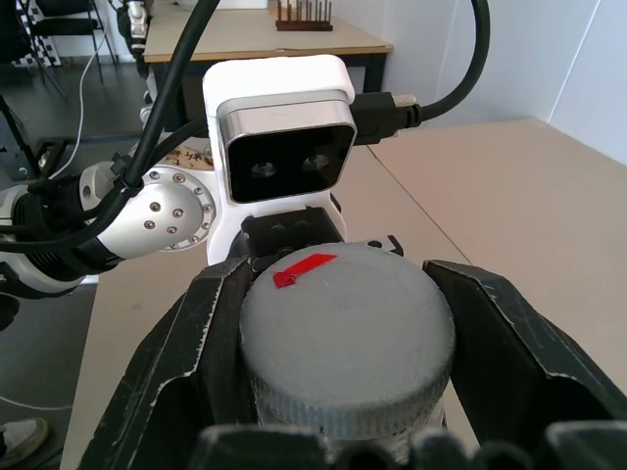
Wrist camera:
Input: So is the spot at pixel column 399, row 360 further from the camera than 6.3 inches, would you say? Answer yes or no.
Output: no
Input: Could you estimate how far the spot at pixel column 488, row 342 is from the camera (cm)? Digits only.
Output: 7.1
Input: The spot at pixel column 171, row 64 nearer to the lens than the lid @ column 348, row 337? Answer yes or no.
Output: no
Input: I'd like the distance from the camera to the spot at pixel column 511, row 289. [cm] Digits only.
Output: 7.4
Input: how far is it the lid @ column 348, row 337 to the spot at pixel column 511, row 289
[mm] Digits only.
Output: 33
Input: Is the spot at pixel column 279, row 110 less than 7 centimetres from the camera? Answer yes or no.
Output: no
